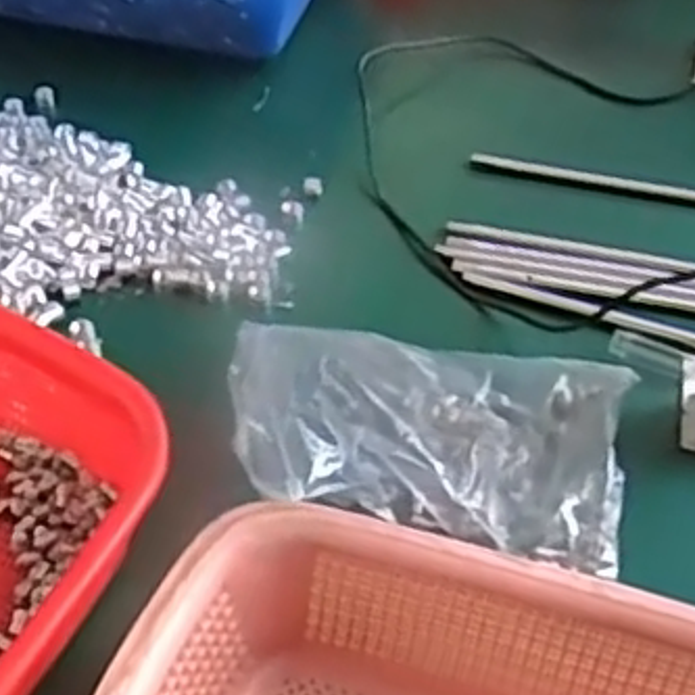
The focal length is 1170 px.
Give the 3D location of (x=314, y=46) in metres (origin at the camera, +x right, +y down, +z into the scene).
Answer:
(-0.023, -0.208, 0.801)

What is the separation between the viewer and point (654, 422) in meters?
0.58

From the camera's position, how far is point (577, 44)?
0.81m

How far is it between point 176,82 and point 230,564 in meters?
0.43

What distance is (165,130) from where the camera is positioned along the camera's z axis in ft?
2.40

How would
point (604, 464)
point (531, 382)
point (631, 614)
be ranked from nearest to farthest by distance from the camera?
point (631, 614) → point (604, 464) → point (531, 382)

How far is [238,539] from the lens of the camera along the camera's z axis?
43.4 centimetres

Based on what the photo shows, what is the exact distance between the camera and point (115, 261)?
25.29 inches

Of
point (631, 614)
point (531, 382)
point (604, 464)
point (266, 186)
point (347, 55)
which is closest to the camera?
point (631, 614)

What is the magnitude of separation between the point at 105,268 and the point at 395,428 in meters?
0.21

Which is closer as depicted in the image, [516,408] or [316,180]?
[516,408]

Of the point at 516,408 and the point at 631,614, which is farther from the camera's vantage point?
the point at 516,408

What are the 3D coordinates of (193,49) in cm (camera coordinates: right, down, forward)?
(-10.6, -20.5, 79.2)

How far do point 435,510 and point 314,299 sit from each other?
0.518 feet

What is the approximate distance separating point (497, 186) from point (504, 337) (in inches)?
4.59

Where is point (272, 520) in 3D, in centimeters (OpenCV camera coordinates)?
(-2.8, 6.4, 43.8)

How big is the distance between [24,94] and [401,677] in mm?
466

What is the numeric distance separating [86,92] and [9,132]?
0.214 feet

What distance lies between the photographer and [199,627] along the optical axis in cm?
42.8

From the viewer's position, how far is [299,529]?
43.9 cm

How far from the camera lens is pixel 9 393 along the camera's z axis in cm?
56.8

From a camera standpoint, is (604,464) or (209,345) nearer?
(604,464)

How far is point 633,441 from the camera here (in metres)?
0.58
